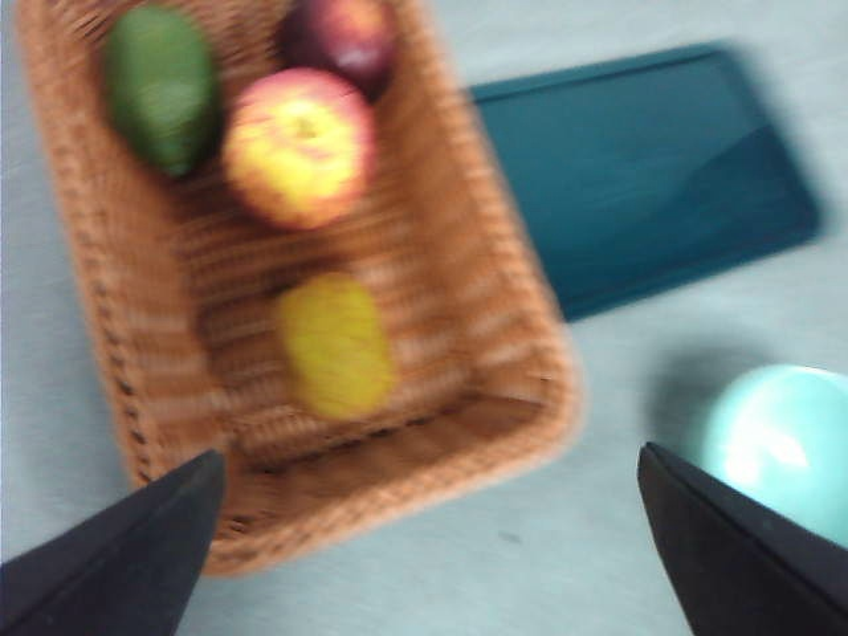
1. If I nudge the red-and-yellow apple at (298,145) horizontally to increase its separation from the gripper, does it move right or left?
Left
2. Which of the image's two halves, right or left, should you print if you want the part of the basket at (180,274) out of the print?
Right
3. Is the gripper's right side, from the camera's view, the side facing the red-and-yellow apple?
No
